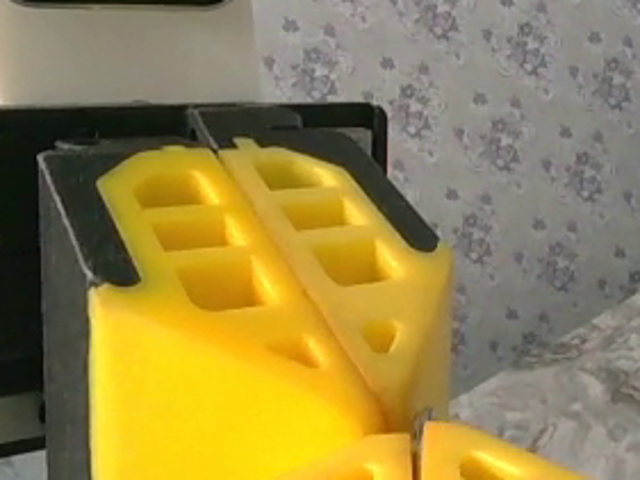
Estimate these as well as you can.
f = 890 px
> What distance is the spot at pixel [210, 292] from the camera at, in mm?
roughly 116 mm
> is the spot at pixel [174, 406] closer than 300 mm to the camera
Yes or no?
yes
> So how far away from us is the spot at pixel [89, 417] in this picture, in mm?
roughly 114 mm
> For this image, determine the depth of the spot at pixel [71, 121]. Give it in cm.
roughly 15.2 cm
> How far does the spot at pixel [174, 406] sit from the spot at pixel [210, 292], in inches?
roughly 0.6 in
